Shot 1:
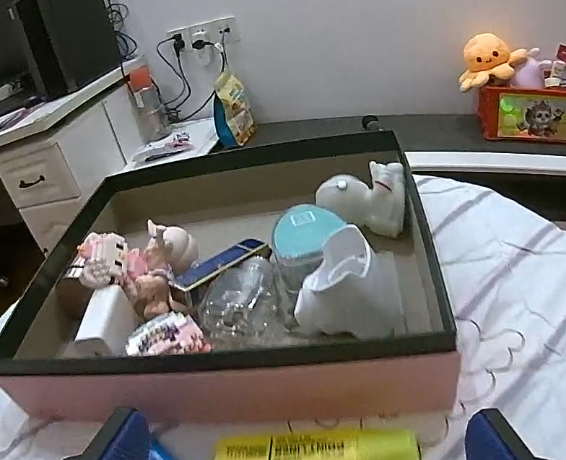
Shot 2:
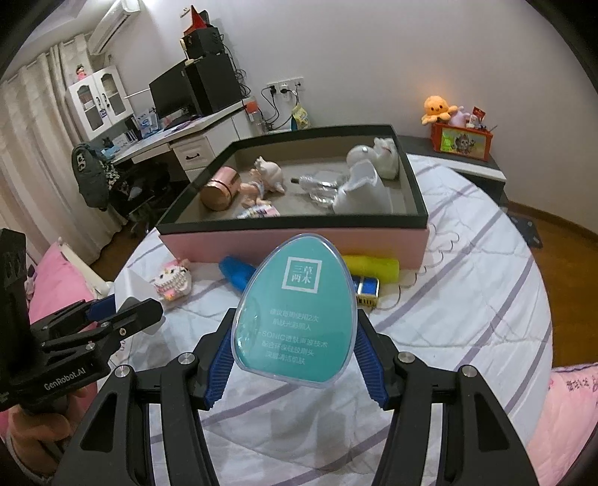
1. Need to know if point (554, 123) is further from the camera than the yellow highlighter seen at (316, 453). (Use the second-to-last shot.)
Yep.
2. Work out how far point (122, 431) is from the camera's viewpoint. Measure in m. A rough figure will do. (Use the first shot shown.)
I'd say 0.09 meters.
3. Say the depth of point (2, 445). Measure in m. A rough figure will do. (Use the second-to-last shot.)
0.23 meters from the camera.
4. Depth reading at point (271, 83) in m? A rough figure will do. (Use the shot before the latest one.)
The depth is 1.40 meters.
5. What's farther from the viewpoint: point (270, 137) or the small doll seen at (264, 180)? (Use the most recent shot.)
point (270, 137)
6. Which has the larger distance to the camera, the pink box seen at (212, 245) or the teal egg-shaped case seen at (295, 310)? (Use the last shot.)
That's the pink box.
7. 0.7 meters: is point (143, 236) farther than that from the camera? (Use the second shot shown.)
Yep.
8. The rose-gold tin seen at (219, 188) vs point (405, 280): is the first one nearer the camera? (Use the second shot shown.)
Nope.
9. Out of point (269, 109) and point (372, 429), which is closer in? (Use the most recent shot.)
Point (372, 429), I think.
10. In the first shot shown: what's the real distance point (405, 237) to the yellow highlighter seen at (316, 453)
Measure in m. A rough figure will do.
I'd say 0.18 meters.
